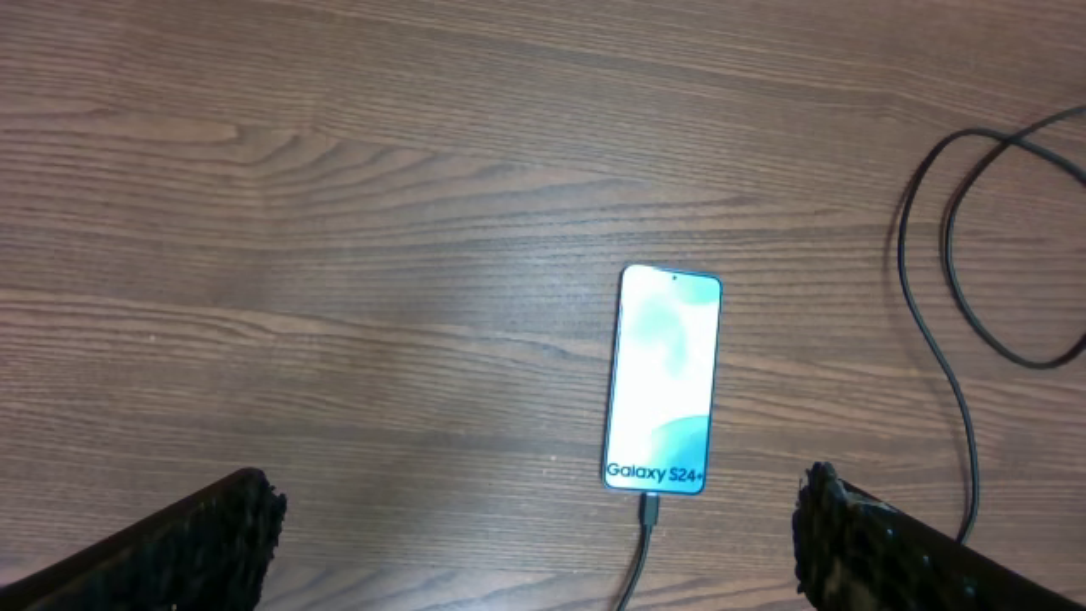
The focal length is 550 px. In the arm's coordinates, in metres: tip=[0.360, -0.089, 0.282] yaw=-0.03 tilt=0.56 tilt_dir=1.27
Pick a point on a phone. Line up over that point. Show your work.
Phone: at (669, 297)
Going straight down, the gripper lands at: (470, 389)
Offset right in the image ≈ 0.140 m
Offset up in the image ≈ 0.066 m
Image right, in the arm's axes = (cos(yaw), sin(yaw)) = (cos(-0.03), sin(-0.03)) = (1.000, -0.030)
Image up, in the arm's axes = (-sin(yaw), cos(yaw)) = (0.030, 1.000)
Move = offset right × image right + offset up × image up = 0.140 × (1.000, -0.030) + 0.066 × (0.030, 1.000) = (0.142, 0.062) m
New position = tip + move = (0.360, -0.089) + (0.142, 0.062) = (0.502, -0.027) m
Length of the move = √(0.142² + 0.062²) = 0.155 m
Lined up already (within 0.02 m)? 0.155 ≥ 0.02, so no
